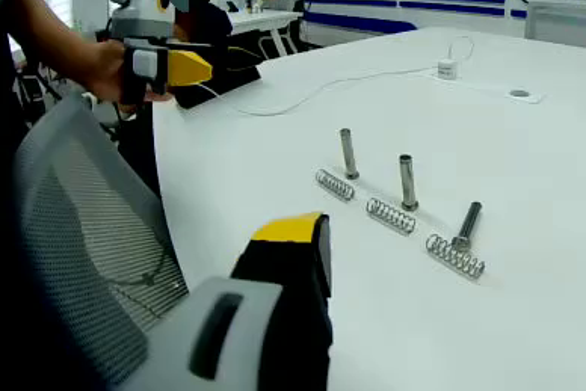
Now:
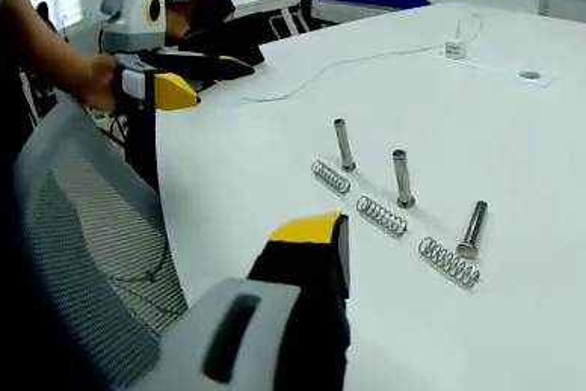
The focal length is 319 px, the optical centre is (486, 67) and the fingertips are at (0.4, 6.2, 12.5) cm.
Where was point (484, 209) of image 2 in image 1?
[478, 209]
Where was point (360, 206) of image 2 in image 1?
[369, 207]
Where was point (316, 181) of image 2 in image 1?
[320, 189]
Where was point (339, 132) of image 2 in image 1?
[344, 141]
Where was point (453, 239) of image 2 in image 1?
[452, 236]
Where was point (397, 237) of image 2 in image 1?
[407, 234]
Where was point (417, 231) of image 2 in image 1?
[423, 229]
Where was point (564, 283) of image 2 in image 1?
[560, 273]
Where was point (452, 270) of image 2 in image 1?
[459, 264]
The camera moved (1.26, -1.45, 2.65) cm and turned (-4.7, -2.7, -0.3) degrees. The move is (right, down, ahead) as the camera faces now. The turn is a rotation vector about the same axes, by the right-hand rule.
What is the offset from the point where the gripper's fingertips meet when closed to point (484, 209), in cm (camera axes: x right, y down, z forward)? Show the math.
Same point in image 1: (478, 209)
Lens distortion: small
Corrected for the turn = (478, 209) rotated by (4.7, 2.7, 0.3) degrees = (492, 179)
Shift in y = 179 - 209 = -30 px
Pixels from centre = 179 - 67 = 112 px
Depth = (focal length * move down - pixels from centre * move ahead) / shift = (319 * (-1.45) - 112 * 2.65) / (-30) = (-462.55 - 296.8) / (-30) = -759.35 / (-30) = 25.3 cm
Right of the camera ~ -0.1 cm
Down from the camera ~ 12.1 cm
Offset = (right, down, depth) - fingertips = (-0.1, 12.1, 25.3) - (0.4, 6.2, 12.5) = (-0.5, 5.9, 12.8) cm
Would the fingertips close on that exact spot? no
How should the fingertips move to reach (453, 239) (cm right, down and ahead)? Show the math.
Same point in image 1: (452, 236)
Lens distortion: large, but it has little effect on this depth
Corrected for the turn = (452, 236) rotated by (4.7, 2.7, 0.3) degrees = (467, 203)
Shift in y = 203 - 239 = -36 px
Pixels from centre = 203 - 67 = 136 px
Depth = (focal length * move down - pixels from centre * move ahead) / shift = (319 * (-1.45) - 136 * 2.65) / (-36) = (-462.55 - 360.4) / (-36) = -822.95 / (-36) = 22.9 cm
Right of the camera ~ -2.6 cm
Down from the camera ~ 13.8 cm
Offset = (right, down, depth) - fingertips = (-2.6, 13.8, 22.9) - (0.4, 6.2, 12.5) = (-3.0, 7.6, 10.4) cm
Would the fingertips close on that exact spot? no
